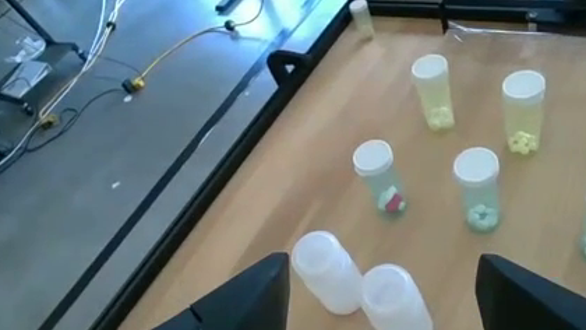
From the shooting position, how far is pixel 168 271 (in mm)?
587

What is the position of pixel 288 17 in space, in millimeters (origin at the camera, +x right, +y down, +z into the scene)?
(-17, -852, 2723)

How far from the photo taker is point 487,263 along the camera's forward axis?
0.095 metres

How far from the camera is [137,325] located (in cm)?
55.0

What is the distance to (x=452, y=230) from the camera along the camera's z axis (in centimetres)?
30.6

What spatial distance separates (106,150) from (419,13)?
7.034 feet

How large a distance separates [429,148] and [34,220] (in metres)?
2.431

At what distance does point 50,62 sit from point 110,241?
1842 mm

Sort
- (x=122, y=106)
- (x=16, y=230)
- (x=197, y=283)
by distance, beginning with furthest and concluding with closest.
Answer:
1. (x=122, y=106)
2. (x=16, y=230)
3. (x=197, y=283)

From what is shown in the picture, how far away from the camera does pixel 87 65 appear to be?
330.1cm

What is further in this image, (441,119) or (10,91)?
(10,91)

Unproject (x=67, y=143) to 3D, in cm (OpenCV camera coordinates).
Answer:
(-126.5, -11.5, 271.8)

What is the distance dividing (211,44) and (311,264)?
273.9cm

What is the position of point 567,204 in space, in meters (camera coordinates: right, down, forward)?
(0.184, 0.026, 0.283)

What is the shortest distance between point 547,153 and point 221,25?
2.836 metres

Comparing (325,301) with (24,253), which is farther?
(24,253)

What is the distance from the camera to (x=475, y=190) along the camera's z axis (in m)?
0.264

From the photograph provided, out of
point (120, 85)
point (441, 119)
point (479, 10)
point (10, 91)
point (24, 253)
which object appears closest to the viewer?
point (441, 119)

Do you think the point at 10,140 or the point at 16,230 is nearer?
the point at 16,230

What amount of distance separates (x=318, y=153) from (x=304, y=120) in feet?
0.245

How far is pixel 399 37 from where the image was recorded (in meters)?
0.720

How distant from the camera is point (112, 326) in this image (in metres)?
0.558

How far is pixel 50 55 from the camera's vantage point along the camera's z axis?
3372 mm
